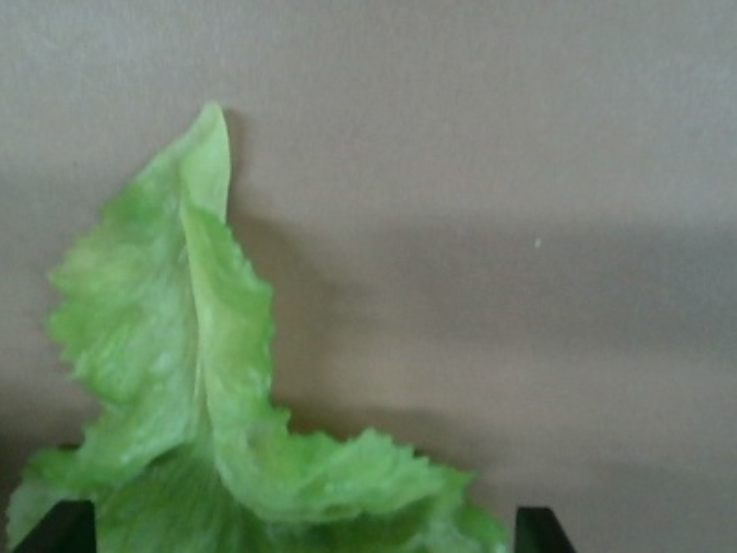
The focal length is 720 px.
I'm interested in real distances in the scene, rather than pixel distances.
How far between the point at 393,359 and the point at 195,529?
0.066 m

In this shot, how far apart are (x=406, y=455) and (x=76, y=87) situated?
0.115 meters

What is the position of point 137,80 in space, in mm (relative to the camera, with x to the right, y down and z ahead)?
(-55, -47, 168)

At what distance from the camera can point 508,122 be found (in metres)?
0.169

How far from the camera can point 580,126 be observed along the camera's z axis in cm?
16.9

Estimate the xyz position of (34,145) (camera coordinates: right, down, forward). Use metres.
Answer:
(-0.081, -0.032, 0.171)

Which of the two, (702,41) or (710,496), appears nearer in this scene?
(702,41)

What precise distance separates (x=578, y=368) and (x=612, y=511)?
4.0 cm

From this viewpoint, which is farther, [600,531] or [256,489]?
[600,531]

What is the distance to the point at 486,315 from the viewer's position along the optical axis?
177mm

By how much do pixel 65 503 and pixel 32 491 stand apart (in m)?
0.043

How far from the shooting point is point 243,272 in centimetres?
15.7

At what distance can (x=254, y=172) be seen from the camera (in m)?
0.172

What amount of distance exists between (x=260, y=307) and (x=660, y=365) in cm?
10.0

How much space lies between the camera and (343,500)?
0.159m

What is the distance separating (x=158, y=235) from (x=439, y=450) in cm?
8.8

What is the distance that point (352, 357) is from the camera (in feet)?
0.591

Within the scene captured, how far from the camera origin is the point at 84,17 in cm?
16.6

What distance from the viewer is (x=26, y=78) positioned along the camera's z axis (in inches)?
6.63

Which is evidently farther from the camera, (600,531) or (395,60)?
(600,531)

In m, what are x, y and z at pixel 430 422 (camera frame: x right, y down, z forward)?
(0.016, 0.037, 0.183)
